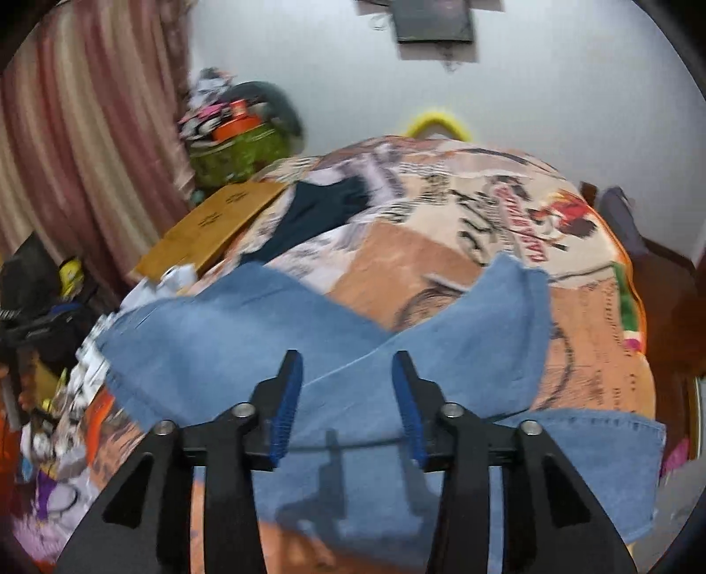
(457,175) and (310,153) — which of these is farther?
(310,153)

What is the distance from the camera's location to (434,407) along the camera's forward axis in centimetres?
7.9

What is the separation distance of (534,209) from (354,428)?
548 mm

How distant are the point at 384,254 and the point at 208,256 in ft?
1.612

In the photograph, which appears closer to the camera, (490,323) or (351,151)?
(490,323)

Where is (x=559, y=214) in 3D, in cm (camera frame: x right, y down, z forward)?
(43.4, -15.8, 40.6)

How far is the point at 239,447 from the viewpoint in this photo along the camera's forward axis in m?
0.061

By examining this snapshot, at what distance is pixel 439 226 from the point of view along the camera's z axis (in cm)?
39.6

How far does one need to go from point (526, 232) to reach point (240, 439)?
531 millimetres

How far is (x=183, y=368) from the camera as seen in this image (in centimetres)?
22.7

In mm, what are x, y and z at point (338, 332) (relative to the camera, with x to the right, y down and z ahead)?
(-5, 38, 263)

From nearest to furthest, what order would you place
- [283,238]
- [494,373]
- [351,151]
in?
[494,373] < [283,238] < [351,151]

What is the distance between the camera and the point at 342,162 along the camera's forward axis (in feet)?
2.459

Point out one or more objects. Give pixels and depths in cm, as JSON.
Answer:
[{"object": "jeans", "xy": [335, 353], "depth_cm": 25.0}]

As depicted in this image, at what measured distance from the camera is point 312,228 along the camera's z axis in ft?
1.492

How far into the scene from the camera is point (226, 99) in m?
1.310

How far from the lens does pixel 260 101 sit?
131.8 centimetres

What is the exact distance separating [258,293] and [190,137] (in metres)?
1.721
